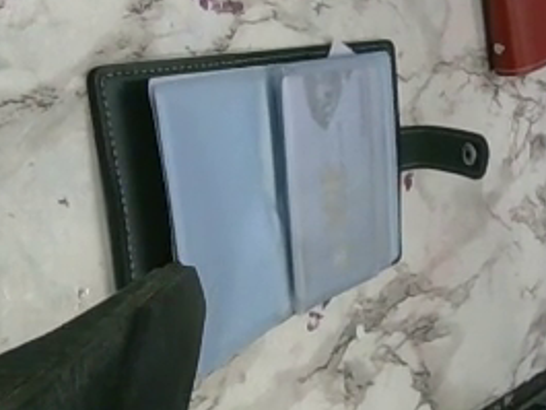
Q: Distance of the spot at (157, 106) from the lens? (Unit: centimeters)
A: Maybe 25 centimeters.
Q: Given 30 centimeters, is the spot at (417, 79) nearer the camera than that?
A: no
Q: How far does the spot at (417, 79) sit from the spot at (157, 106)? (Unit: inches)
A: Just about 7 inches.
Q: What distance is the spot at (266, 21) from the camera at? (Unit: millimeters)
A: 305 millimeters.
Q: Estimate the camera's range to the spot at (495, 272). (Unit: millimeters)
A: Depth: 471 millimeters.
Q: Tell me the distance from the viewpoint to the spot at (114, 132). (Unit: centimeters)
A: It's about 25 centimeters away.
